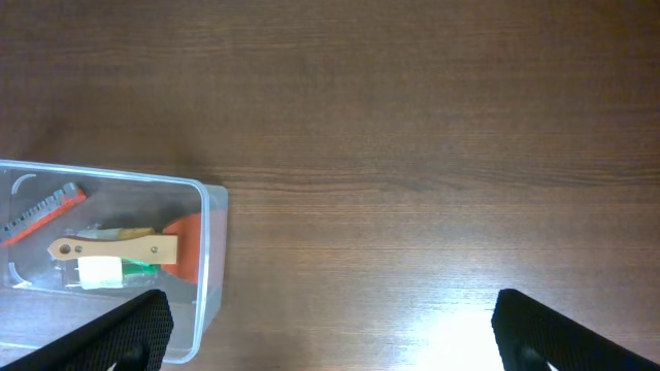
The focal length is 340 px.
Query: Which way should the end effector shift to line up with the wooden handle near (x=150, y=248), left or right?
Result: left
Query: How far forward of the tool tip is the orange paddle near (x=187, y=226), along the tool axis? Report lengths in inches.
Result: approximately 10.6 inches
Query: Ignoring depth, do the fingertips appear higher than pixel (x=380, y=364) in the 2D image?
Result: yes
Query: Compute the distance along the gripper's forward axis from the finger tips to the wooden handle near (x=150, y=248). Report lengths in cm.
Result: approximately 24.7 centimetres
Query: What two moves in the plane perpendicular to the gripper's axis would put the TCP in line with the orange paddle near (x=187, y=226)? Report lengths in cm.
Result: left by 16.9 centimetres, down by 14.0 centimetres
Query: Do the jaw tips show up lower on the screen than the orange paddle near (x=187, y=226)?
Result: yes
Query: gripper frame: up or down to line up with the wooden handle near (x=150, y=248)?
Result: down
